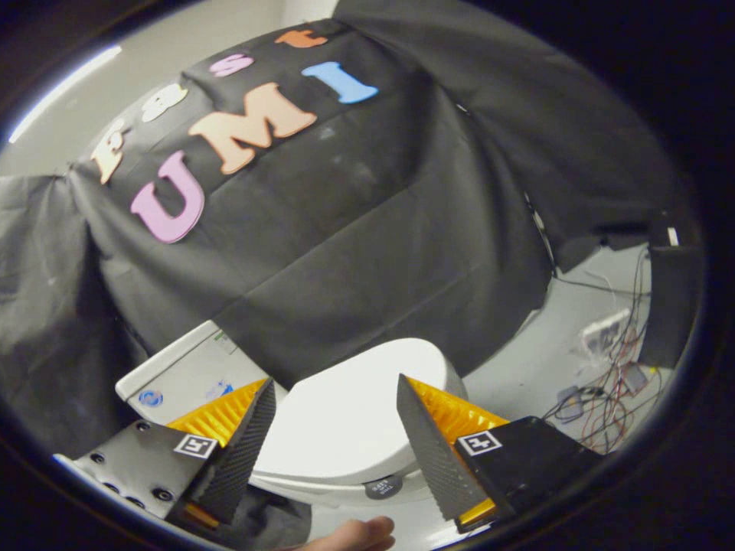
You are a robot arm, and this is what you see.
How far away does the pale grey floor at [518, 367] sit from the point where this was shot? Roughly 595 mm
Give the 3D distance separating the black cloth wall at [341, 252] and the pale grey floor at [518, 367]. Roughly 672 mm
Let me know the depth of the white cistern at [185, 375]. Roughly 376 mm
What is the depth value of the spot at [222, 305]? Roughly 697 mm
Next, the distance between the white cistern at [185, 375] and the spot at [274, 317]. Roughly 367 mm
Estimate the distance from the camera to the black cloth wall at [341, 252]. Roughly 753 mm
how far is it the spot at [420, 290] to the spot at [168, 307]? Roughly 853 mm
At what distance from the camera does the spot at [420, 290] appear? Roughly 788 mm
